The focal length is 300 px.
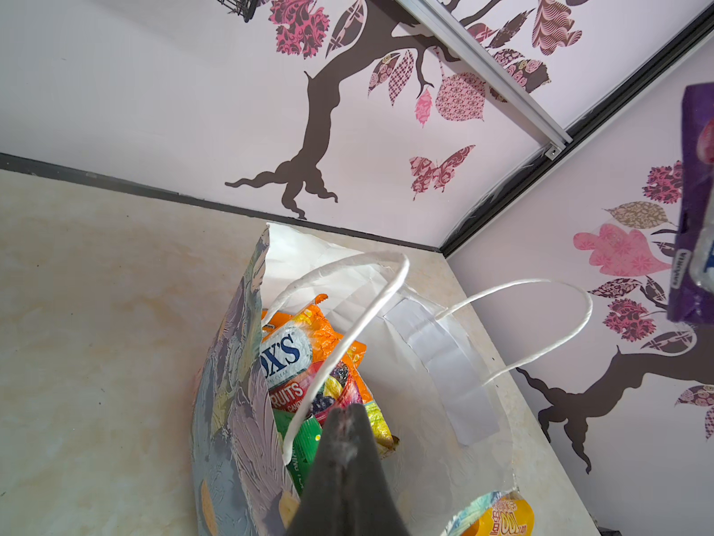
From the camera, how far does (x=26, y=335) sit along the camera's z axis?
294 millimetres

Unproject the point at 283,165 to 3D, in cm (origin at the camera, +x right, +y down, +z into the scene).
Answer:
(-14.6, -18.9, 57.5)

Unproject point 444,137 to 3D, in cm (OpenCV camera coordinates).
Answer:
(19.5, -27.7, 67.6)

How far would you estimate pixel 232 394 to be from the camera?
18.2 centimetres

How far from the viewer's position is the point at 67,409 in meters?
0.284

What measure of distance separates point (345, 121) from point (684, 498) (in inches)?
37.12

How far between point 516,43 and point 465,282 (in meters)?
0.613

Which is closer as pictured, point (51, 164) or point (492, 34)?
point (51, 164)

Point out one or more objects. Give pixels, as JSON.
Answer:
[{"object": "cord handles", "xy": [527, 282]}]

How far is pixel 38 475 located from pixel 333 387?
0.273 meters

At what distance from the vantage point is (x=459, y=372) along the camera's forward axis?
0.281 metres

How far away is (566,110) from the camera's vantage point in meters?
0.724

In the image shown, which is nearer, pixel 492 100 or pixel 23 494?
pixel 23 494

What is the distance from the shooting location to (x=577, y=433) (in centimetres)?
75.6

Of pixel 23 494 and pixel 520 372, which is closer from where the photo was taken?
pixel 23 494

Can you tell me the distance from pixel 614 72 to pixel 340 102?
2.084ft

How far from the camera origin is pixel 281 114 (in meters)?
0.496

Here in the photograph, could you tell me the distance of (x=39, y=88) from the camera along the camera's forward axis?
0.348m
